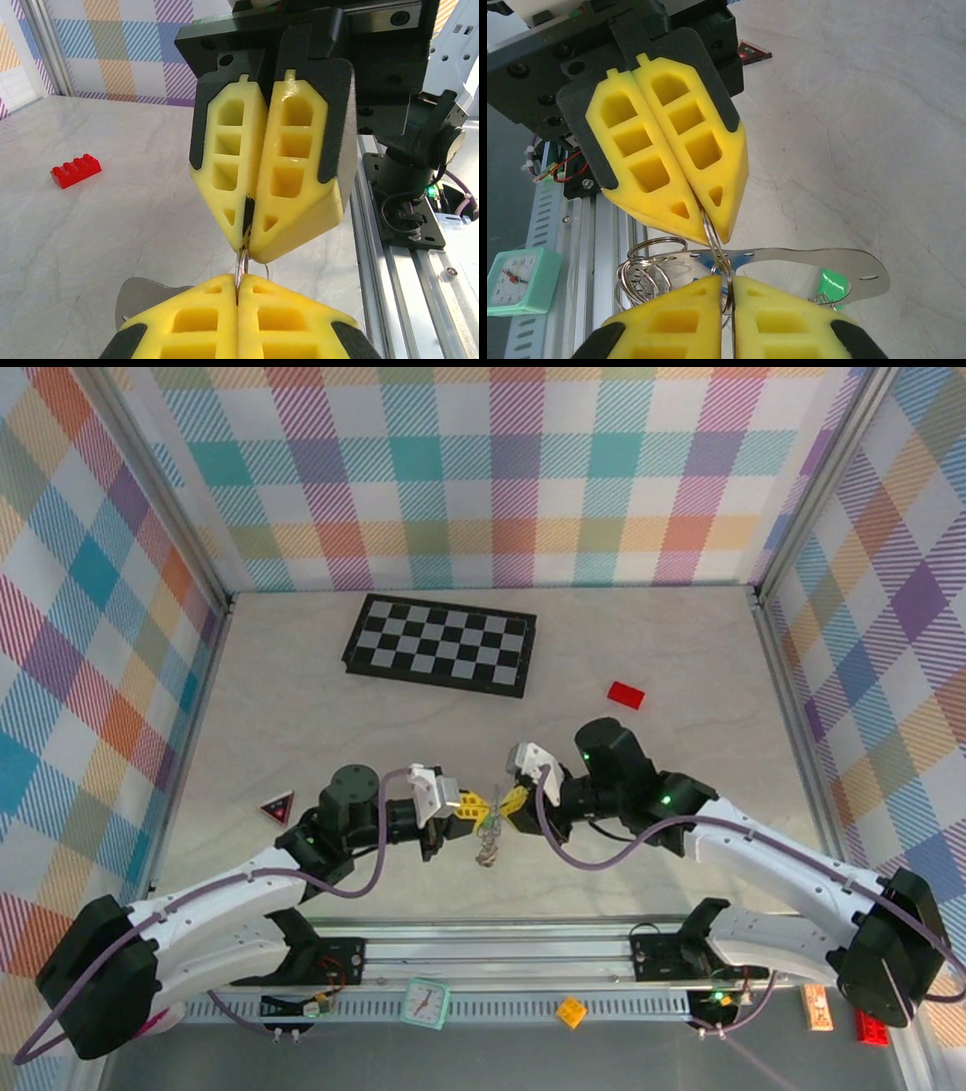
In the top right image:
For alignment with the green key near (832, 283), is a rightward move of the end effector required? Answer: Yes.
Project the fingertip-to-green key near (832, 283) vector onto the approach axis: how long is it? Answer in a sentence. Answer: In the gripper's forward direction, the gap from the tips to the green key near (832, 283) measures 123 mm.
